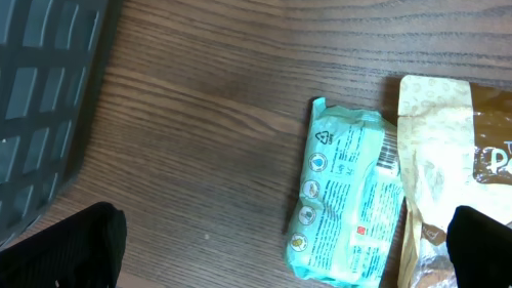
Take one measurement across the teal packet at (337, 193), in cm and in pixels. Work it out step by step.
Physical size ≈ 7.1 cm
Edges: (300, 186), (401, 206)
Apparent size = √((401 - 300)² + (206 - 186)²) = 103 px
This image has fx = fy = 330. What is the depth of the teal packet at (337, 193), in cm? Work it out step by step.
Depth = focal length · physical size / apparent size = 330 · 7.1 / 103 = 22.7 cm
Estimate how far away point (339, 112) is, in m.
0.239
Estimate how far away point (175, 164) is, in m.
0.260
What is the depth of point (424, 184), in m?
0.207
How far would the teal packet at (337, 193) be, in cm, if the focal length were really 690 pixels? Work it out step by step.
Depth = focal length · physical size / apparent size = 690 · 7.1 / 103 = 47.6 cm
